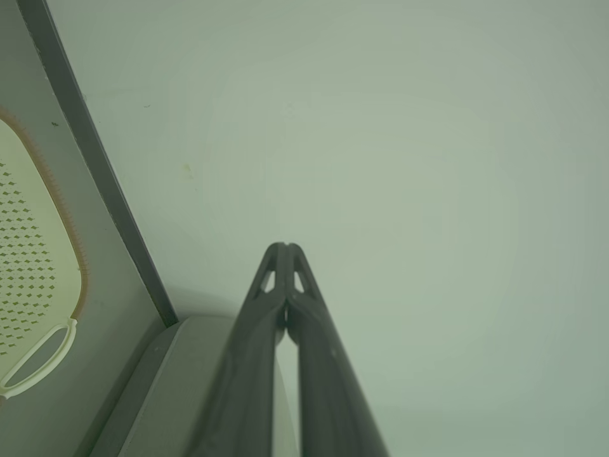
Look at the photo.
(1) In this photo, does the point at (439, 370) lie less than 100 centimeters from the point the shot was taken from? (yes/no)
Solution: yes
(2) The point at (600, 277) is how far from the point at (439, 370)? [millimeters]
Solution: approximately 399 millimeters
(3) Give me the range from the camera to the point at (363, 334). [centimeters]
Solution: approximately 78.2 centimeters
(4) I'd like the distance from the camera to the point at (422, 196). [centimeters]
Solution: approximately 60.8 centimeters
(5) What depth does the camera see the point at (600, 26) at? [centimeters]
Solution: approximately 44.3 centimeters
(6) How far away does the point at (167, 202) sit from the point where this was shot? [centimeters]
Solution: approximately 64.1 centimeters
